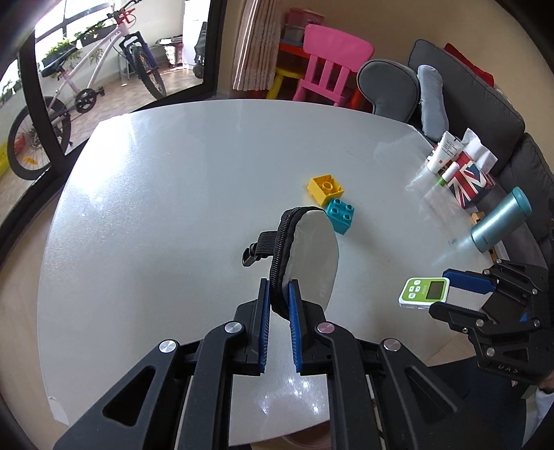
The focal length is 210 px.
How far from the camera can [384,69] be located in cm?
48.5

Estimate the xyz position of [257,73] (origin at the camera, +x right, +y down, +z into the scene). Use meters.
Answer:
(-0.134, -0.979, 1.016)

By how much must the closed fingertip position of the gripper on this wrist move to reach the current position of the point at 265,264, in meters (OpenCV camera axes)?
(-0.014, -0.005, 0.081)

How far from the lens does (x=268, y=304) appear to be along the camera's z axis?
9.8 centimetres

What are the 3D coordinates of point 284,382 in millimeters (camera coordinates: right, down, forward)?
(4, 130, 155)

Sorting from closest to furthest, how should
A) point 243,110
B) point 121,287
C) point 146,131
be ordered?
point 121,287
point 146,131
point 243,110

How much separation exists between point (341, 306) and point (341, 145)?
28.4cm

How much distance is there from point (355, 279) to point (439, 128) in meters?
0.67

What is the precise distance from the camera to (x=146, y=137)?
0.919 ft

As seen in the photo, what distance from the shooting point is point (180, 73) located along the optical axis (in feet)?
4.93

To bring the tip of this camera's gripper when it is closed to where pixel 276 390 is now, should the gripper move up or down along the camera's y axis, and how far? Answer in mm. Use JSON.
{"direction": "down", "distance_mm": 101}

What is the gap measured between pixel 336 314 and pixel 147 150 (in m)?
0.34

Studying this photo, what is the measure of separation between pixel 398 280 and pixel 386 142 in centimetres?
33.8

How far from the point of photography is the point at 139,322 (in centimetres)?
15.4

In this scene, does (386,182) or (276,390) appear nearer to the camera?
(276,390)

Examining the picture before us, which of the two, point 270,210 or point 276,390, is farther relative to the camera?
point 270,210

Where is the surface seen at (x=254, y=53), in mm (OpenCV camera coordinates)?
(-145, -1042, 886)

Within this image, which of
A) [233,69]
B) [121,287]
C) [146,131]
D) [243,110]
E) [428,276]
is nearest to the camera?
[121,287]

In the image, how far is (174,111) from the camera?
13.02 inches

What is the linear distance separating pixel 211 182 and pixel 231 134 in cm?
11.3

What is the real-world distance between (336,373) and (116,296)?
0.21m

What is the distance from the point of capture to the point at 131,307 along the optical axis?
0.521ft

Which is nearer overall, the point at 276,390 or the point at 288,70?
the point at 276,390

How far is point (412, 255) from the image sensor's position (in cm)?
25.4

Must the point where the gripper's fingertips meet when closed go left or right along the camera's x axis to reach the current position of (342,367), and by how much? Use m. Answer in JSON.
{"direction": "right", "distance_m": 0.019}

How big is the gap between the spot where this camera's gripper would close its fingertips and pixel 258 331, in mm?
54

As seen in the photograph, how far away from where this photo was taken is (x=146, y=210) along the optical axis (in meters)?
0.21
